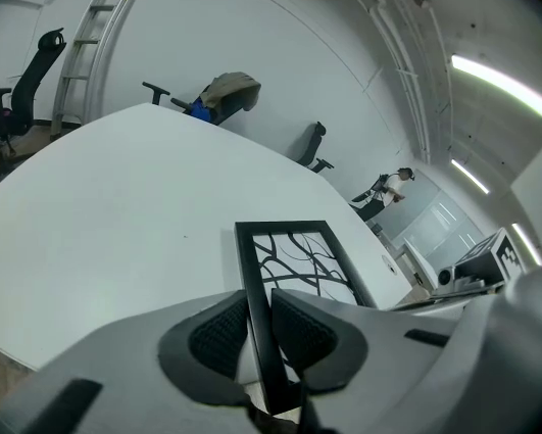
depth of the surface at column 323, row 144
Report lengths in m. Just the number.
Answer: 2.522
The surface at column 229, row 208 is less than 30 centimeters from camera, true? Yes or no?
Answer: yes
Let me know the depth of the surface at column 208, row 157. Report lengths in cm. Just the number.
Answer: 25.9
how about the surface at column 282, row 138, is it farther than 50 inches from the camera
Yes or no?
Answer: yes
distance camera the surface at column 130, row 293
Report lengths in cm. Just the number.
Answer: 7.0
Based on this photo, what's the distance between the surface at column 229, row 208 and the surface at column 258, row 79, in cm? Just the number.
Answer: 206.9
